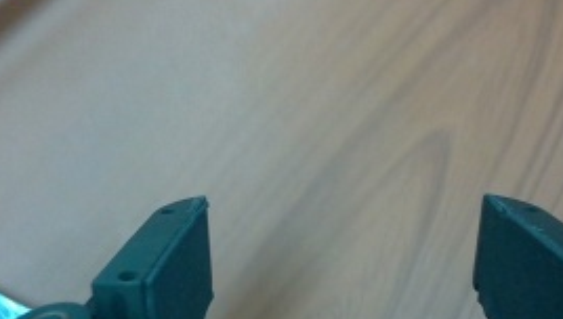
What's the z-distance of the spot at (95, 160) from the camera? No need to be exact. Estimated at 0.16 m.
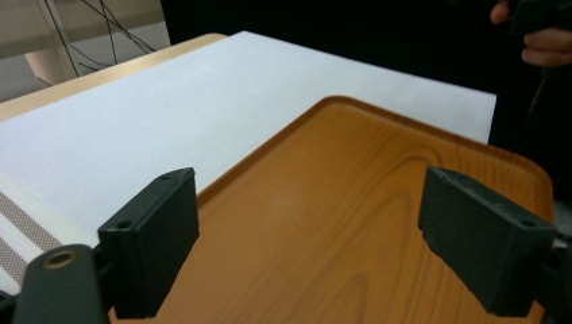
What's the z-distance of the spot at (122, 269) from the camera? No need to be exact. Estimated at 0.06 m.
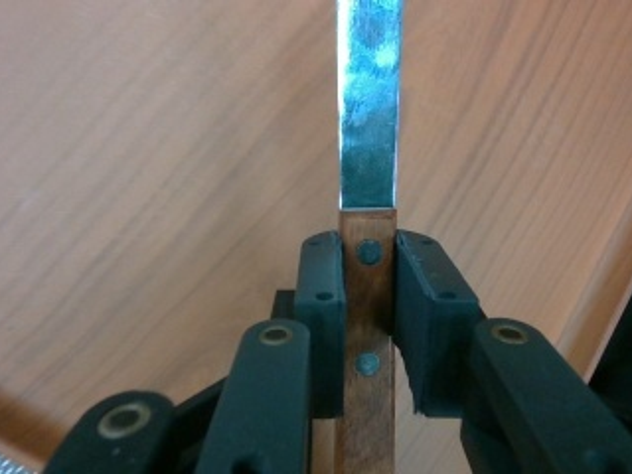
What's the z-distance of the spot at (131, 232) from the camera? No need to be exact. Estimated at 0.13 m.
